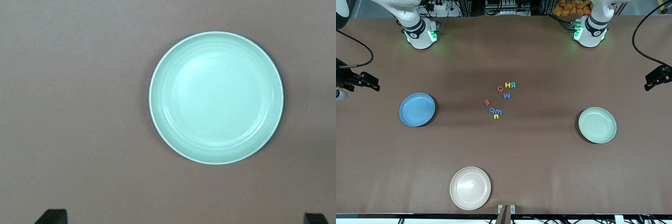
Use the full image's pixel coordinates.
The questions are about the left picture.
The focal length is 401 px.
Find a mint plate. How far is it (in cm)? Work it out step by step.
Location: (218, 98)
Endpoints: (148, 97), (284, 97)
Span in pixels = 284 - 148 = 136 px
True span ≈ 20.1 cm
Distance from the camera = focal length * true span / span in pixels = 401 * 20.1 / 136 = 59.3 cm
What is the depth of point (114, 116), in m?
0.623
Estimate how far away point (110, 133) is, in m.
0.626
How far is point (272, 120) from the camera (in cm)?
60.0
